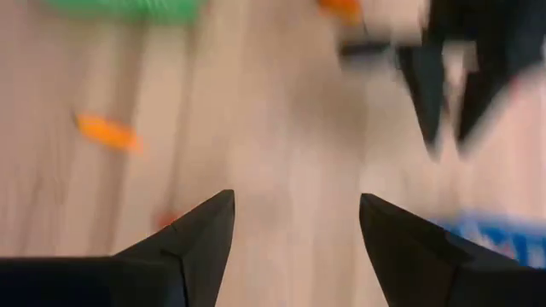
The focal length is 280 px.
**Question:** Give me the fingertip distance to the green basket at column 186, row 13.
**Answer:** approx. 235 mm

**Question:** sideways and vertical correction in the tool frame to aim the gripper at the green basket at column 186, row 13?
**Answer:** 95 mm left, 90 mm up

